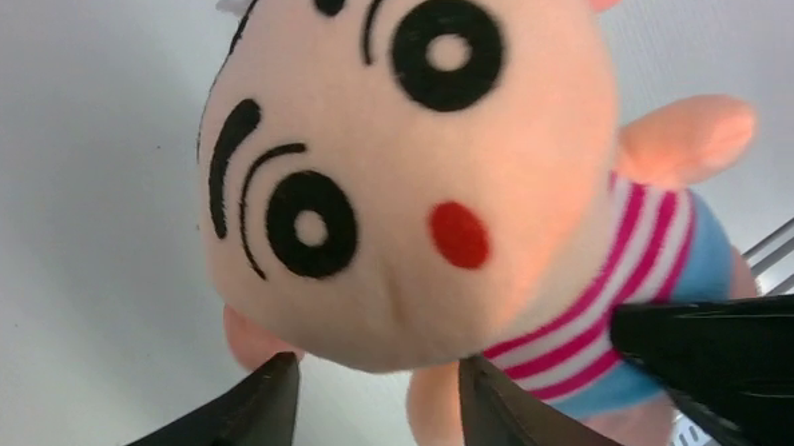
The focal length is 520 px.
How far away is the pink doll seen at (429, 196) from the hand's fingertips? 0.063 m
